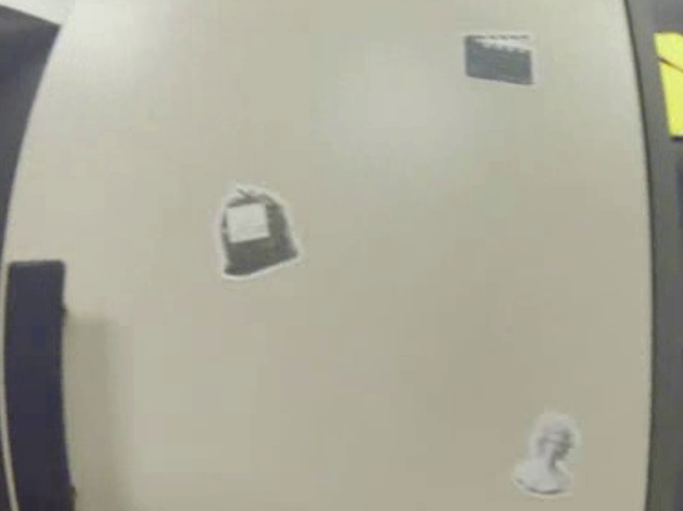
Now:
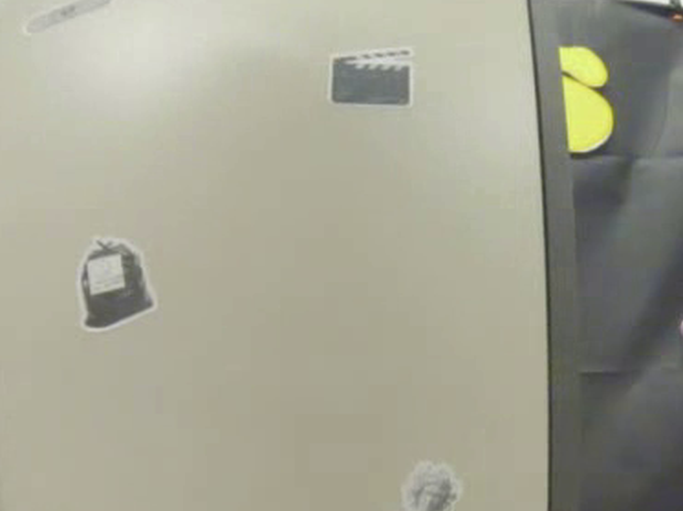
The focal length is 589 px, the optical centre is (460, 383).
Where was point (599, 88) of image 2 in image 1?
out of view
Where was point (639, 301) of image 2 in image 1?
out of view
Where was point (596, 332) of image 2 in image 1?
out of view
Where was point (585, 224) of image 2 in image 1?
out of view
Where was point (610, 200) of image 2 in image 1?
out of view
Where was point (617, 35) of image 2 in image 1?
out of view
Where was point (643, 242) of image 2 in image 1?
out of view
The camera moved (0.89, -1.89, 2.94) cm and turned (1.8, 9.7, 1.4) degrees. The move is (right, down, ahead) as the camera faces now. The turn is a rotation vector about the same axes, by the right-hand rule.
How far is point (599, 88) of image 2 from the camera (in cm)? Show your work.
Same point in image 1: out of view, so can't triangulate
Estimated depth ≈ 83.8 cm
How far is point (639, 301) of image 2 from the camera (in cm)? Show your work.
Same point in image 1: out of view, so can't triangulate
Estimated depth ≈ 85.0 cm
